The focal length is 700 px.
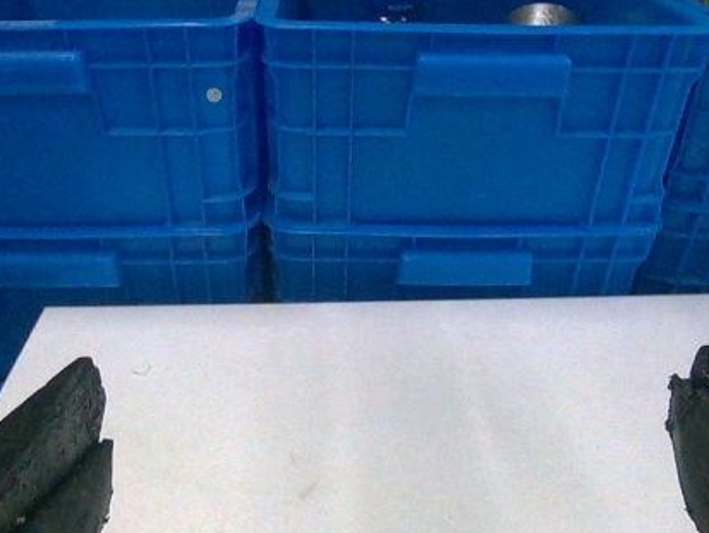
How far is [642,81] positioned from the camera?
477 millimetres

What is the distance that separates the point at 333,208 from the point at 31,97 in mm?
223

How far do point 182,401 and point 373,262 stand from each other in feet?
0.598

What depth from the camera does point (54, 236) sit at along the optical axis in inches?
19.98

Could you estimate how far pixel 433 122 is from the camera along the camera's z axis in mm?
485

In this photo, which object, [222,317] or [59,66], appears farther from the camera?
[222,317]

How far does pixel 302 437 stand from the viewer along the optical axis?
42.9cm

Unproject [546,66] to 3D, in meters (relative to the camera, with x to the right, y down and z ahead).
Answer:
(0.125, -0.131, 0.451)

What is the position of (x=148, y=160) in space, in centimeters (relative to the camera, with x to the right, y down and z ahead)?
(-14.5, -7.5, 48.5)

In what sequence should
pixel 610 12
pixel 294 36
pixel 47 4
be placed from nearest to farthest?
pixel 294 36
pixel 610 12
pixel 47 4

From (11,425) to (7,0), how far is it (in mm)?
797

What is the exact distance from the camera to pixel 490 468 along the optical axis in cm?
41.4

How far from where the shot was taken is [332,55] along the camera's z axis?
1.487 ft

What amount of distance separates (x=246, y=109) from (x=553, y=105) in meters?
0.215

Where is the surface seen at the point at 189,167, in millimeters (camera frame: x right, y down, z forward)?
(-117, -71, 491)

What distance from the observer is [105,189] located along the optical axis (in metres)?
0.496

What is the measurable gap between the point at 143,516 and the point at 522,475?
8.38 inches

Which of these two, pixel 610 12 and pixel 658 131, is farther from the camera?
pixel 610 12

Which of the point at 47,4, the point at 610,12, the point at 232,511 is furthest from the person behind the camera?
the point at 47,4

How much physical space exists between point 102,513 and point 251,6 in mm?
431

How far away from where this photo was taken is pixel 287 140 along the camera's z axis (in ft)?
1.617

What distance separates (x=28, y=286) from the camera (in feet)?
1.736
